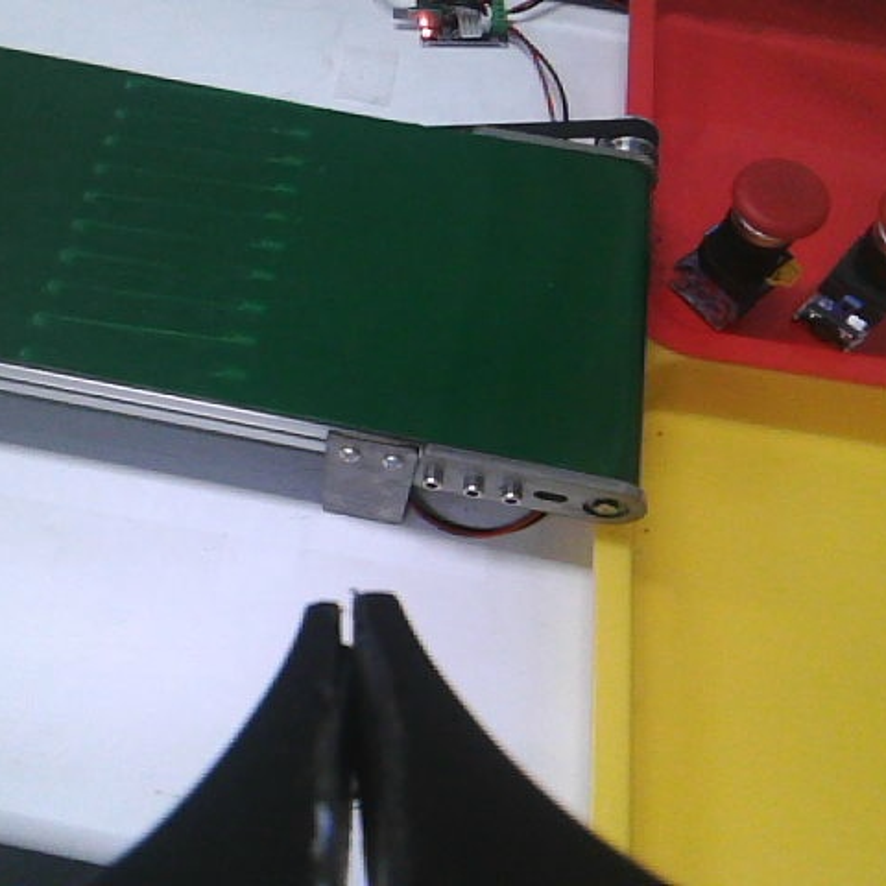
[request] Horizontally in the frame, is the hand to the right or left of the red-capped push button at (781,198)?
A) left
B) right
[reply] A)
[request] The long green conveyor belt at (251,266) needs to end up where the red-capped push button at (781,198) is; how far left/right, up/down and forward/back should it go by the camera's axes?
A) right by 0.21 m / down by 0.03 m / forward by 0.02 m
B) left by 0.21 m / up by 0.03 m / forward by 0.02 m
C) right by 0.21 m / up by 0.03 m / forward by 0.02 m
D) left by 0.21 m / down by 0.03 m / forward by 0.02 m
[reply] C)
